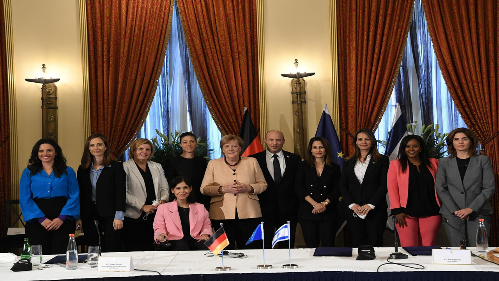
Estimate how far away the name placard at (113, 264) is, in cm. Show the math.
Opposite edges: (97, 263), (133, 263)
Real span ≈ 21.6 cm
Span in the image = 133 - 97 = 36 px
Focal length ≈ 470 px
Distance from the camera = focal length × real span / span in the image = 470 × 21.6 / 36 = 282.0 cm
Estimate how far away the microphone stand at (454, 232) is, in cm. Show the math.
Opposite edges: (453, 216), (456, 246)
Real span ≈ 20.2 cm
Span in the image = √((456 - 453)² + (246 - 216)²) = 30 px
Distance from the camera = focal length × real span / span in the image = 470 × 20.2 / 30 = 316.5 cm
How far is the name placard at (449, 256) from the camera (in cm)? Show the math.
Opposite edges: (431, 256), (471, 257)
Real span ≈ 23.6 cm
Span in the image = √((471 - 431)² + (257 - 256)²) = 40 px
Distance from the camera = focal length × real span / span in the image = 470 × 23.6 / 40 = 277.3 cm
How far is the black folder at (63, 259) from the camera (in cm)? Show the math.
Opposite edges: (44, 262), (86, 260)
Real span ≈ 28.7 cm
Span in the image = √((86 - 44)² + (262 - 260)²) = 42 px
Distance from the camera = focal length × real span / span in the image = 470 × 28.7 / 42 = 321.2 cm
